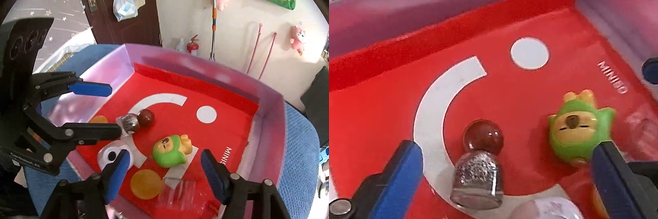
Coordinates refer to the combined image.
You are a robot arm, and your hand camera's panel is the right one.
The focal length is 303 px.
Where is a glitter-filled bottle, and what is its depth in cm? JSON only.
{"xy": [476, 177], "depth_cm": 16.2}
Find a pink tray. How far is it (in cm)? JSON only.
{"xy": [410, 19], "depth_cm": 21.5}
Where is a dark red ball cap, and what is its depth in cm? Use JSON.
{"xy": [483, 138], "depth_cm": 18.1}
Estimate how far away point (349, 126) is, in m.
0.192
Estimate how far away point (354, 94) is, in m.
0.207
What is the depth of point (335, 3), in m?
0.173
